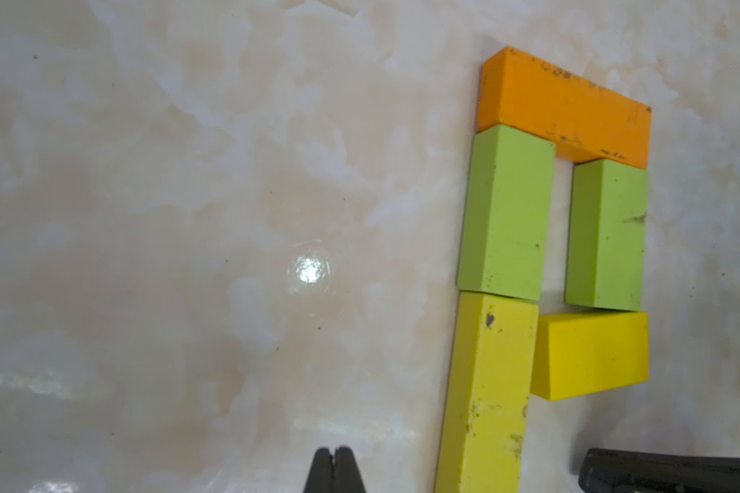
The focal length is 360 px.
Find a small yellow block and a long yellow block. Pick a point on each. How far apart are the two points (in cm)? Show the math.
Small yellow block: pixel (594, 346), depth ~ 15.3 cm
Long yellow block: pixel (493, 350), depth ~ 13.6 cm
Difference in the image plane ~ 5.0 cm
Depth difference = 15.3 - 13.6 = 1.7 cm
Total distance = sqrt(difference in the image plane**2 + depth difference**2) = sqrt(5.0**2 + 1.7**2) = 5.3 cm
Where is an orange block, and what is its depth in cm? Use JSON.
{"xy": [536, 98], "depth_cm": 14.3}
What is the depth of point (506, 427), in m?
0.138
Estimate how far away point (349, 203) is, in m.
0.132
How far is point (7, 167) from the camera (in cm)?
9.9
